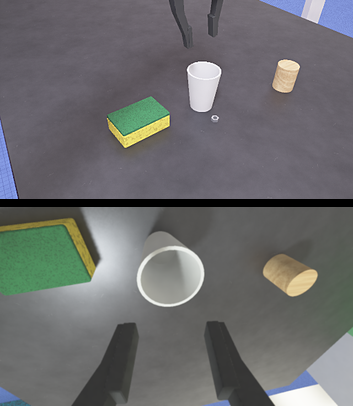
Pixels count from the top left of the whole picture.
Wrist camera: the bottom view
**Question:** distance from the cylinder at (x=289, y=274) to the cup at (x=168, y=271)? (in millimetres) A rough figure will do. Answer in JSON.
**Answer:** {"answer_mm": 177}

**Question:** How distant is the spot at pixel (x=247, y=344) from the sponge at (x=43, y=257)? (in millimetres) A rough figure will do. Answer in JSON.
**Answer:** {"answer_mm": 452}

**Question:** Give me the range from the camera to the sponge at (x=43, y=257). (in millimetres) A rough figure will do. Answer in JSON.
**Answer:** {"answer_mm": 159}

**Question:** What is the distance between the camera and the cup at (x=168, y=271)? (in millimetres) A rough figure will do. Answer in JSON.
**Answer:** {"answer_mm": 209}

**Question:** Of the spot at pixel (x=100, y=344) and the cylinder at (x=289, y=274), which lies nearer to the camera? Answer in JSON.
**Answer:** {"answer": "cylinder at (x=289, y=274)"}

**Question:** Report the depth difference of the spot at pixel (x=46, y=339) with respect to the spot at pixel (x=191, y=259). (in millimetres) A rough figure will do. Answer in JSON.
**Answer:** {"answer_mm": 111}

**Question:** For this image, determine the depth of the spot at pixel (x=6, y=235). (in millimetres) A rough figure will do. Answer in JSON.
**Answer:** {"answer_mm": 142}

